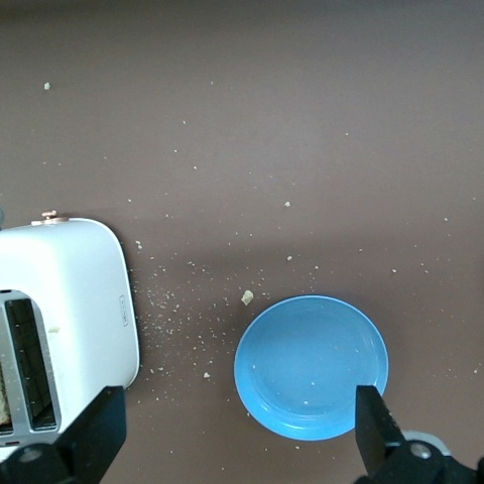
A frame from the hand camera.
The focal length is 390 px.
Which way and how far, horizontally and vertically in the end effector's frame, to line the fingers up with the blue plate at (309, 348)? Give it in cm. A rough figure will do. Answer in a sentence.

You'd move 7 centimetres right and 10 centimetres down.

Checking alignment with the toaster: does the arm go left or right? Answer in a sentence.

That's left.

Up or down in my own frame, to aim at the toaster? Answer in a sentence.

The answer is up.

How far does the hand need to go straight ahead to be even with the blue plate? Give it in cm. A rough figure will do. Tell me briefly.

34 centimetres from the fingertips.

